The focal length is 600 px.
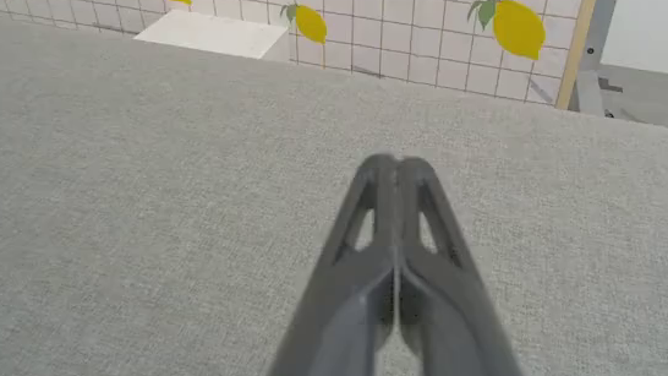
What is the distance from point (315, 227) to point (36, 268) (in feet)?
0.430

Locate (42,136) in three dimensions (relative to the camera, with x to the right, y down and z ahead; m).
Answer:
(-0.177, -0.032, 0.375)

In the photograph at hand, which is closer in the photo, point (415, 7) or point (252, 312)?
point (252, 312)

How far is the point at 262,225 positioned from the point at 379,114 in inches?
5.28

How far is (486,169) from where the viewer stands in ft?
1.162

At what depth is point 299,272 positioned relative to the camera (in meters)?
0.288

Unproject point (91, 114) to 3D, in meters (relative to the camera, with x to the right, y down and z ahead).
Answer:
(-0.157, -0.048, 0.397)

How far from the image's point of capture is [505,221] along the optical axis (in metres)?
0.317

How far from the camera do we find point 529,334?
0.857ft

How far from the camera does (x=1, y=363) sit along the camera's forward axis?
0.257 meters

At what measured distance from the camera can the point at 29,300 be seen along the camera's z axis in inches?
11.01

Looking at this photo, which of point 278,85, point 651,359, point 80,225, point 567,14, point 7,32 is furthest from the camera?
point 567,14

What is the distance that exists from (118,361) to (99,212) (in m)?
0.093

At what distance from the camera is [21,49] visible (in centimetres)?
47.9

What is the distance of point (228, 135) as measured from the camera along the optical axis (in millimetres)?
376

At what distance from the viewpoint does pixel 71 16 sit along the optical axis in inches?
44.49

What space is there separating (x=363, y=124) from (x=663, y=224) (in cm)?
18.6

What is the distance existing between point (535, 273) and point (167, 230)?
0.181 meters

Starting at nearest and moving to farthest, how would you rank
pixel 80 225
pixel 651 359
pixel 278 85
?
pixel 651 359
pixel 80 225
pixel 278 85

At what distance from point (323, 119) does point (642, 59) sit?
87.3cm

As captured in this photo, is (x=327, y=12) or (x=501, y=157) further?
(x=327, y=12)

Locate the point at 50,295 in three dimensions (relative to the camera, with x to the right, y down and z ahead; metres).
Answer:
(-0.125, 0.047, 0.281)

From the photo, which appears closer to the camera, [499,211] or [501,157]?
[499,211]
